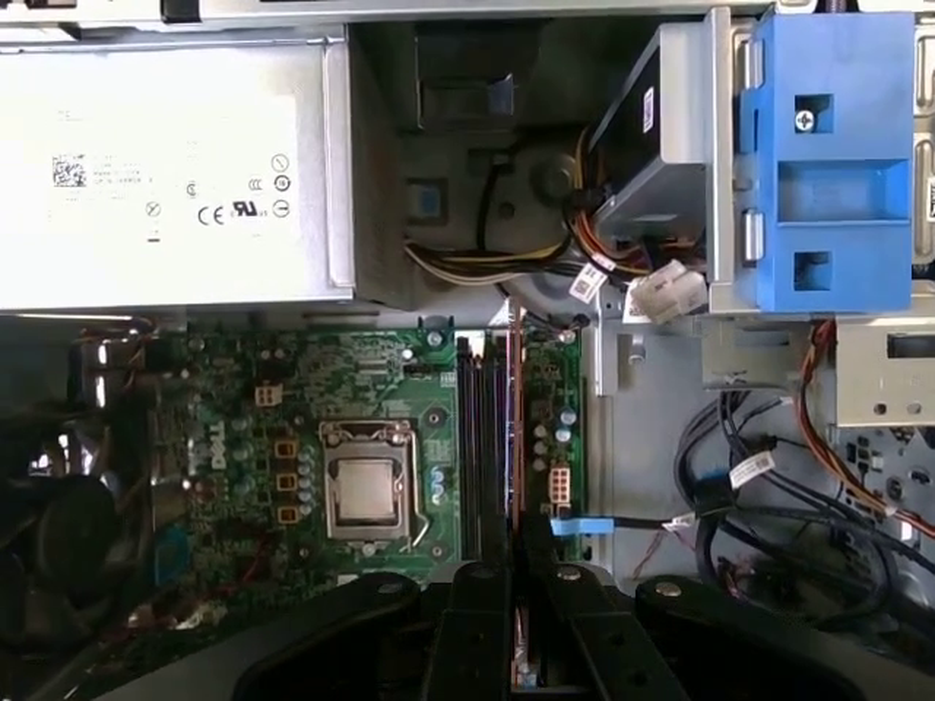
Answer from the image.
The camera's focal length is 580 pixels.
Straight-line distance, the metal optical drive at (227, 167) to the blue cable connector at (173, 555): 0.24 meters.
